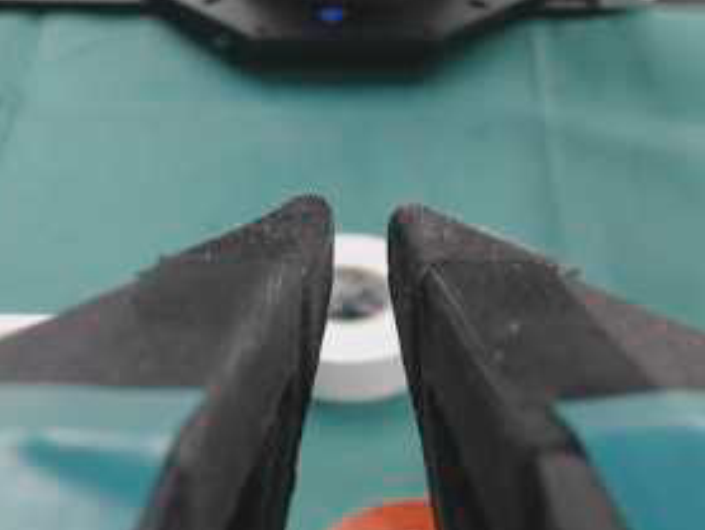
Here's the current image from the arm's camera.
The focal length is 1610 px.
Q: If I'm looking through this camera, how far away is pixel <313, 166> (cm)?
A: ~70.9 cm.
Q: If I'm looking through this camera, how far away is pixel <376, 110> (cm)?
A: ~75.1 cm.
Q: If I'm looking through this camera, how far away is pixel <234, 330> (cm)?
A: ~11.9 cm.
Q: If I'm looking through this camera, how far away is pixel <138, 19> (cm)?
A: ~82.4 cm.
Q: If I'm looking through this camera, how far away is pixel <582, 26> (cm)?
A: ~82.3 cm.
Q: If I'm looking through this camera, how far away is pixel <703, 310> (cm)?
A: ~62.9 cm.
